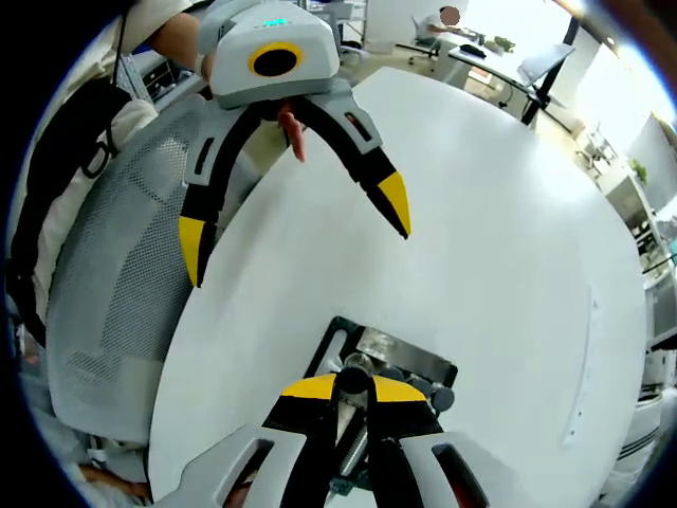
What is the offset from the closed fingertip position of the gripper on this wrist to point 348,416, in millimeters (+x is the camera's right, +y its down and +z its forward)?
(-5, 58, 31)

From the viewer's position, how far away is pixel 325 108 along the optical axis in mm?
124

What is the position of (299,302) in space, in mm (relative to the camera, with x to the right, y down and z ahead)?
(-49, 32, 217)

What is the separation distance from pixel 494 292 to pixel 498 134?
37.4cm

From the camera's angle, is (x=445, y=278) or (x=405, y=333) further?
(x=445, y=278)

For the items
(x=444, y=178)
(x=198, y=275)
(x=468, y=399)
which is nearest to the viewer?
(x=198, y=275)

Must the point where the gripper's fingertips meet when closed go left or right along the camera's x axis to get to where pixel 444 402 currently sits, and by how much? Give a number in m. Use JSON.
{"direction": "right", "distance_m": 0.065}

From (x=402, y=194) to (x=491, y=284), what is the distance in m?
0.17

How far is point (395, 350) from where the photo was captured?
0.16 m

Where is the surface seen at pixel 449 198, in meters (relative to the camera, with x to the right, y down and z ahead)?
(0.132, -0.095, 0.267)

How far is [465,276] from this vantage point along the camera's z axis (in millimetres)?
231

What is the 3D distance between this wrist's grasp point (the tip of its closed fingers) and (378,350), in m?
0.04

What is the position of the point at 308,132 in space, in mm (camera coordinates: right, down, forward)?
(-65, -218, 304)

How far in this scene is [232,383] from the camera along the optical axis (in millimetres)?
186

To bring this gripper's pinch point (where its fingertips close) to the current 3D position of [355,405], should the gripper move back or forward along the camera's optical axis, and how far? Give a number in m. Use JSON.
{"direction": "forward", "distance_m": 0.027}

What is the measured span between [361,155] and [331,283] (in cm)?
12.8

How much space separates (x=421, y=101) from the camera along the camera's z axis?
0.36 m

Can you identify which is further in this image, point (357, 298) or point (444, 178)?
point (444, 178)

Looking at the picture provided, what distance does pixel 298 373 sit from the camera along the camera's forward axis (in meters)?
0.19

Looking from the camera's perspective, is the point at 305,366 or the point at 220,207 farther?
the point at 305,366

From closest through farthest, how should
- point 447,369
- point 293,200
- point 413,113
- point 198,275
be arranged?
point 198,275 → point 447,369 → point 293,200 → point 413,113

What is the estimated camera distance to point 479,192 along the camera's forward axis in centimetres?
27.6

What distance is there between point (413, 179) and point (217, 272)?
0.27m

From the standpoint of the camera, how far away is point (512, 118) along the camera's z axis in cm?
39.3

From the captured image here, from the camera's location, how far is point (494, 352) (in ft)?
0.66

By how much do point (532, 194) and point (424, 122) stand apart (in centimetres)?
23.7

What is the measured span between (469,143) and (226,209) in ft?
1.35
